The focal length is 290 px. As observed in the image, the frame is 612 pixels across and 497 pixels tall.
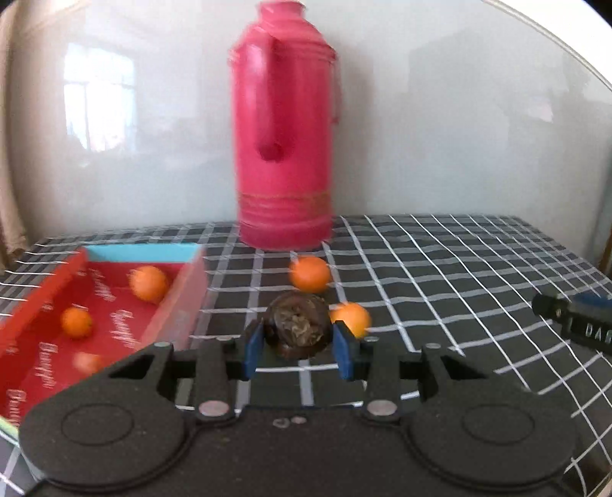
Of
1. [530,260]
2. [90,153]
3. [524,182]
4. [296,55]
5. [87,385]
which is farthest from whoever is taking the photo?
[524,182]

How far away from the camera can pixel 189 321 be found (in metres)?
0.24

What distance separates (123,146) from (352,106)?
1.430 ft

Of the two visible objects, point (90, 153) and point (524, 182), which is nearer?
point (90, 153)

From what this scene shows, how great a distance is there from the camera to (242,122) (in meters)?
0.33

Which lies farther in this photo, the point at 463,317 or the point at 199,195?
the point at 199,195

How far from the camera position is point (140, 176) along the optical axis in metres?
0.47

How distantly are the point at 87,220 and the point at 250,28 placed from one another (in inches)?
19.69

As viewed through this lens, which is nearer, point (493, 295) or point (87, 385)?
point (87, 385)

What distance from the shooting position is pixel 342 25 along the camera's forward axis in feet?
1.24

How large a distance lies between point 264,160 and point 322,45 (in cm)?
17.6

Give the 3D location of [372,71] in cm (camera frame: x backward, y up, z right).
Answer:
(-42.0, 33.5, 13.0)

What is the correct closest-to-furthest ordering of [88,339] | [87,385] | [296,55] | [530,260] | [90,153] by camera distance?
[87,385]
[88,339]
[296,55]
[530,260]
[90,153]

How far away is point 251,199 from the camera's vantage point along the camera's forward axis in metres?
0.38

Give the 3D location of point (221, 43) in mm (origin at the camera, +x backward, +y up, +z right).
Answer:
(-381, 376, -137)

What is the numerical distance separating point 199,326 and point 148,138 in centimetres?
39.0

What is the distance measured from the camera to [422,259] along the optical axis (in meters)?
0.37

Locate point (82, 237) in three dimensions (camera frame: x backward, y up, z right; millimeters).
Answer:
(-454, 42, -440)

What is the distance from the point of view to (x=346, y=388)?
0.19 m

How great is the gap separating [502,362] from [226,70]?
562 millimetres

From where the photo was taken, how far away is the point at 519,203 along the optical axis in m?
0.55

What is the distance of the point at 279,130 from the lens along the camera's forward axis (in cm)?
31.7

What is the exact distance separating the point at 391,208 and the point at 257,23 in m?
0.41
